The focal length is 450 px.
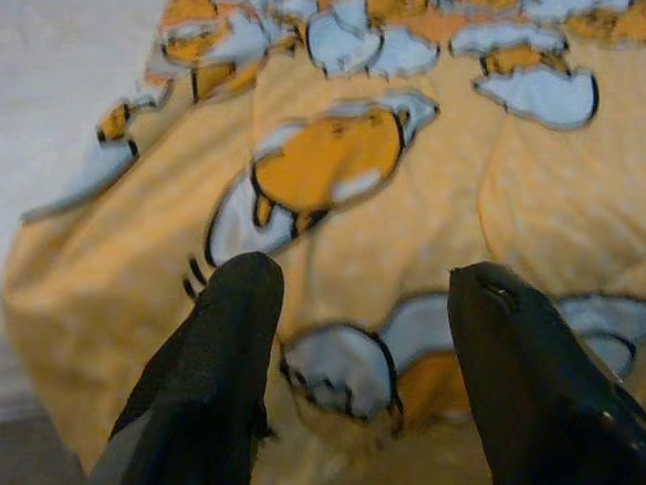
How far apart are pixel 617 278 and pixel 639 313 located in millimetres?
41

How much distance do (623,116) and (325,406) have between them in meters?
0.40

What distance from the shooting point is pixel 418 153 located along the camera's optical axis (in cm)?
40.1

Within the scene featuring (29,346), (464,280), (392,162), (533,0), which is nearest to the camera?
(464,280)

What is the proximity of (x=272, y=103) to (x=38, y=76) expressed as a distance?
0.41 meters

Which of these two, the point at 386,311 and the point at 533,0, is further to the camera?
the point at 533,0

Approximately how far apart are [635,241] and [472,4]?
0.52 meters

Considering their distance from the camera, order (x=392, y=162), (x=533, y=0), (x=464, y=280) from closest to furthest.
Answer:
(x=464, y=280) → (x=392, y=162) → (x=533, y=0)

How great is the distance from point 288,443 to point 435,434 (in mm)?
148

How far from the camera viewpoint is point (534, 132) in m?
0.42

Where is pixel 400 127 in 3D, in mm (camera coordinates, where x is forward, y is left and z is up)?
(429, -75, 109)

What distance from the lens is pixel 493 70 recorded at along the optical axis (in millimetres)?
514

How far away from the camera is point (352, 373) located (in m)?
0.37

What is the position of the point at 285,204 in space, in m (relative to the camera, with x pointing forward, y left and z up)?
(0.367, 0.030, 0.031)

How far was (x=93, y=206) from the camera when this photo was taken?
0.36m

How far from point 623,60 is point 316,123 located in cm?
38.3

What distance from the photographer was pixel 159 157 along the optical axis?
38.7 centimetres

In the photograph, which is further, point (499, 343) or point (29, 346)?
point (29, 346)

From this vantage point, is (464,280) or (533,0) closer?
(464,280)

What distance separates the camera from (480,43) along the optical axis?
1.885 ft

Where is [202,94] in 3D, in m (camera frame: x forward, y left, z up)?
(0.465, 0.123, 0.152)

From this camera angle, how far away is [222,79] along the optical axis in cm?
49.8

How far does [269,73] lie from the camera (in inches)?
20.46
